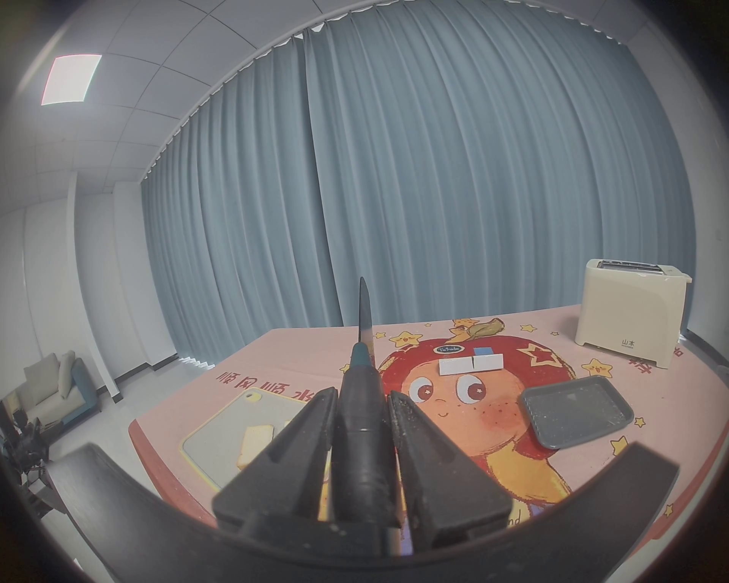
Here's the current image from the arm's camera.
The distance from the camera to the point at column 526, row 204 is 0.758 m.
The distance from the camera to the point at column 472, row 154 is 0.772 m.
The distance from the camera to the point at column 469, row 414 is 0.229 m.
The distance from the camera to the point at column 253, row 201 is 1.206 m.
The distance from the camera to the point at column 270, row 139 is 1.033 m.
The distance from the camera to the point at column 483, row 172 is 0.785 m.
